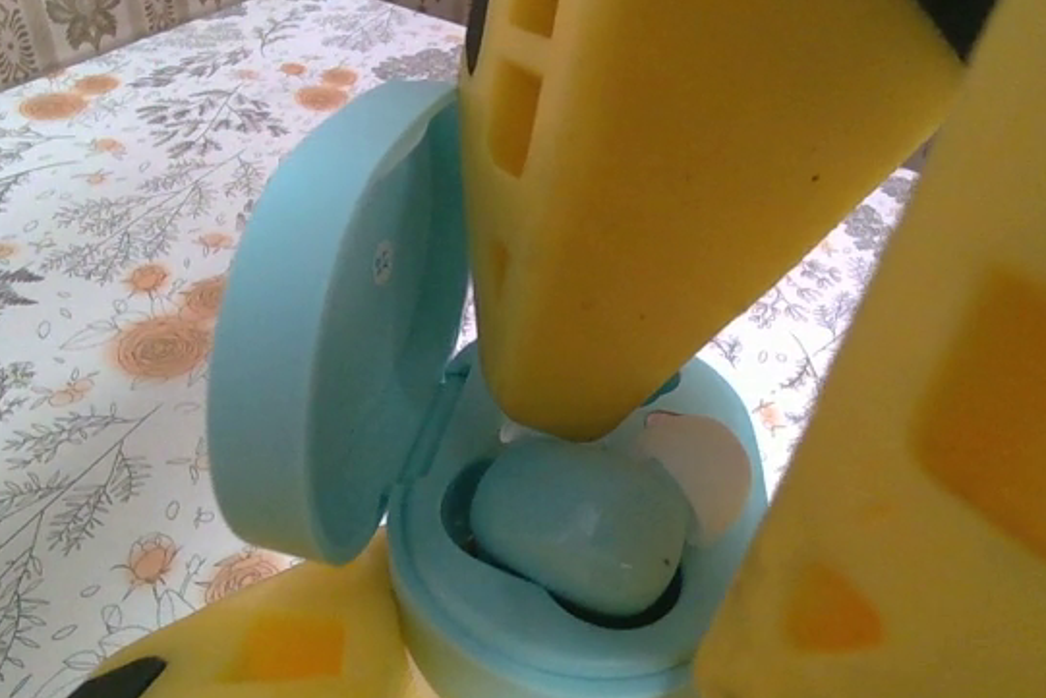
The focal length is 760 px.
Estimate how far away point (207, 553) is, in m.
0.29
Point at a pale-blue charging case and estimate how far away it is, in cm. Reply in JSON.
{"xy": [347, 420], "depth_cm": 6.4}
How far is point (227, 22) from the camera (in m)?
0.67
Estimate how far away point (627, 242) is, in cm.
6.5
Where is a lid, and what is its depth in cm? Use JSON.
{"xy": [337, 327], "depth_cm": 6.0}
